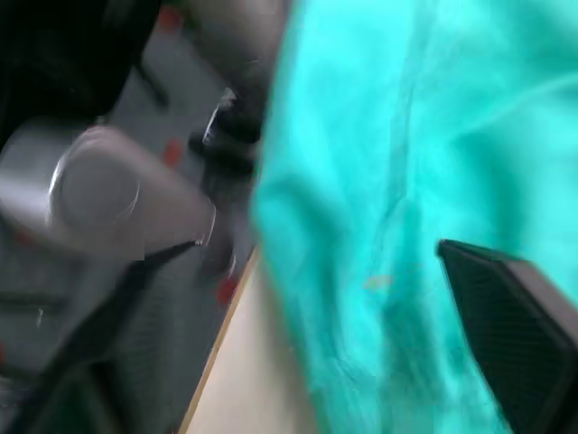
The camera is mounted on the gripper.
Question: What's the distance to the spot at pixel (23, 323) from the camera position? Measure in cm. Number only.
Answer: 82.3

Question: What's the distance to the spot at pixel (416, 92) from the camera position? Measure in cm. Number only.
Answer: 13.2

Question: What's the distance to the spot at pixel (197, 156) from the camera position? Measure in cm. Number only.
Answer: 83.9

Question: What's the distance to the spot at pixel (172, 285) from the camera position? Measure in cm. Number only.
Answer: 8.5

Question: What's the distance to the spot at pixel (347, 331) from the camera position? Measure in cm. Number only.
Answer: 10.8

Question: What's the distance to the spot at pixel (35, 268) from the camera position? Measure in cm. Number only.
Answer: 83.3

